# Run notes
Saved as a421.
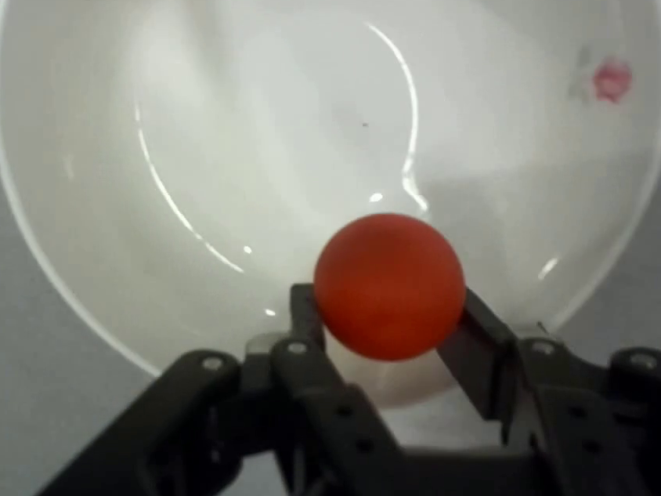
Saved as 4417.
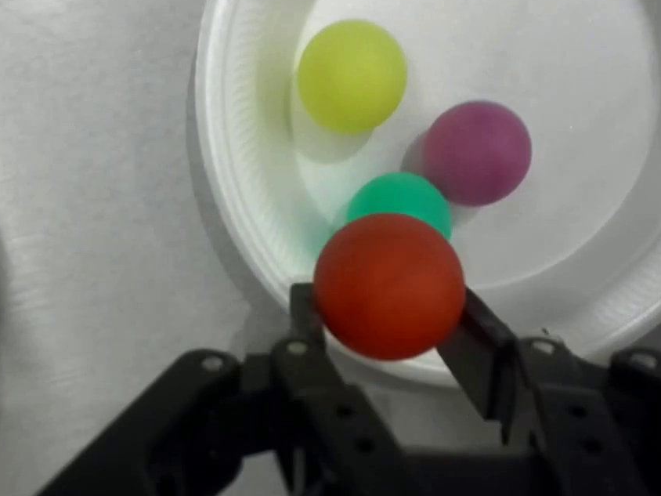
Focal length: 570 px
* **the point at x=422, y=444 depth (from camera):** 10.4 inches
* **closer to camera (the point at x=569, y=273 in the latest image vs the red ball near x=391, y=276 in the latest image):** the red ball near x=391, y=276 in the latest image
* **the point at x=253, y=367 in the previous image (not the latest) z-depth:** 4.9 inches
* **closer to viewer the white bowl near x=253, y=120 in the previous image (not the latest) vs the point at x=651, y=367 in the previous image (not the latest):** the point at x=651, y=367 in the previous image (not the latest)
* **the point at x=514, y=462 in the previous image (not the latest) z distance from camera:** 3.8 inches
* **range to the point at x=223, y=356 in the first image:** 4.7 inches
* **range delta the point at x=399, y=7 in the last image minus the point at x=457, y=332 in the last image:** 2.8 inches
